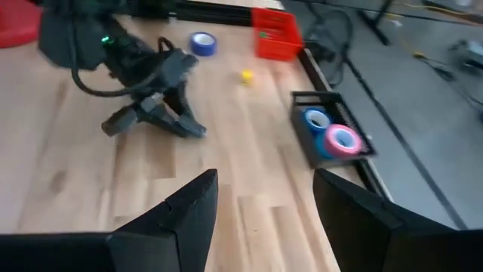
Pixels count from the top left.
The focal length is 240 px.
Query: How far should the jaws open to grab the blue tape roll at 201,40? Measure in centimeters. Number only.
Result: 5.7
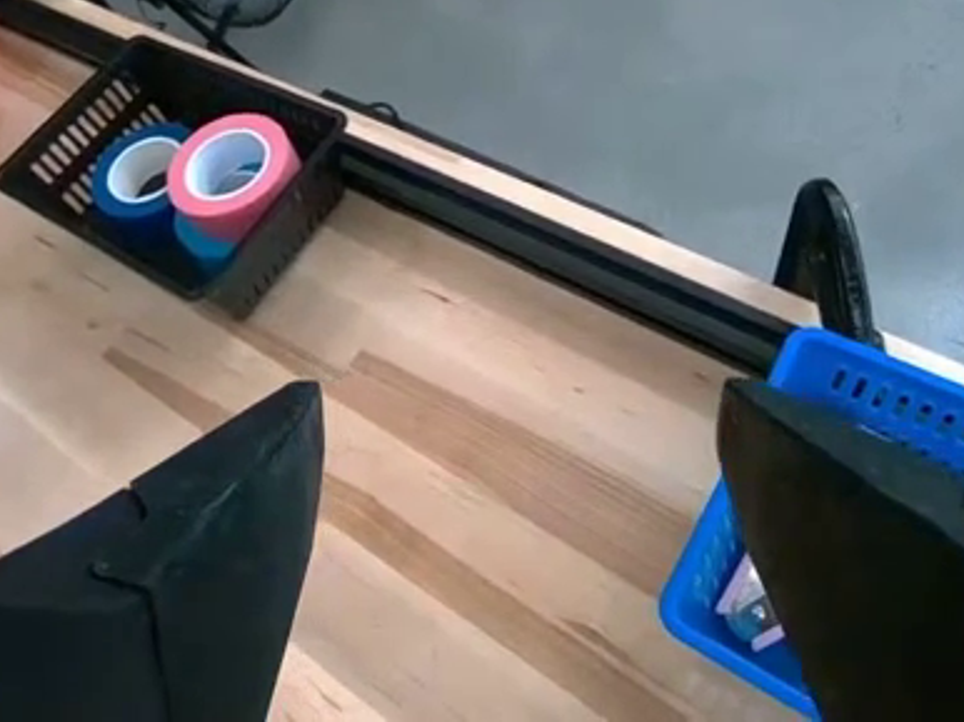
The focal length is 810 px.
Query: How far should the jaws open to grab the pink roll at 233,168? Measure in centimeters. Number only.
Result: 6.0
